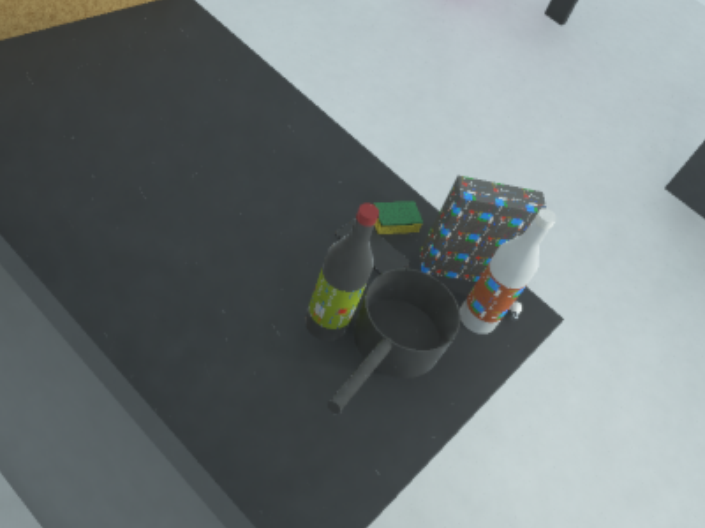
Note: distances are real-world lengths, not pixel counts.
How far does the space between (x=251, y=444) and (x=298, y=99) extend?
2.738 ft

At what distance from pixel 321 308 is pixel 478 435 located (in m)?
1.26

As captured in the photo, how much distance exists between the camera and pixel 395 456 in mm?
1086

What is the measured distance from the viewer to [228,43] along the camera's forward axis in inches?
64.09

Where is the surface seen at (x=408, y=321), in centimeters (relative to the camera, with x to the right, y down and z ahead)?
(10.3, 10.6, 124.9)

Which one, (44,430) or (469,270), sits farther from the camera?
(469,270)

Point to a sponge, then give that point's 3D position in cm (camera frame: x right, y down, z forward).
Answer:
(397, 217), at (9.2, -9.4, 136.5)

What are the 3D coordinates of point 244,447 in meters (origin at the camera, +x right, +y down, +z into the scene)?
(-0.161, 0.277, 1.039)

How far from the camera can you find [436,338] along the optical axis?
124.0cm

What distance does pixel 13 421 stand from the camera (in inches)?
48.63

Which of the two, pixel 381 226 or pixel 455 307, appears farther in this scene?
pixel 381 226

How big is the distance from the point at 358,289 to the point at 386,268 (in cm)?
23.9

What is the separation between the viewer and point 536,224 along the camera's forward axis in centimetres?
107.4

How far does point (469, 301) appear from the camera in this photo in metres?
1.25

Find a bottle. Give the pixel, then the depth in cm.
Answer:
[342,278], 104.8 cm

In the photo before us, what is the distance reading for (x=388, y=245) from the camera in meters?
1.34

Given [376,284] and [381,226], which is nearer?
[376,284]

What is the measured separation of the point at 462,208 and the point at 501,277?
13.9 centimetres

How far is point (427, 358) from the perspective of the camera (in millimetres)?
1129

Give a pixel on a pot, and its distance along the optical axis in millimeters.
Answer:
(408, 322), 1246 millimeters
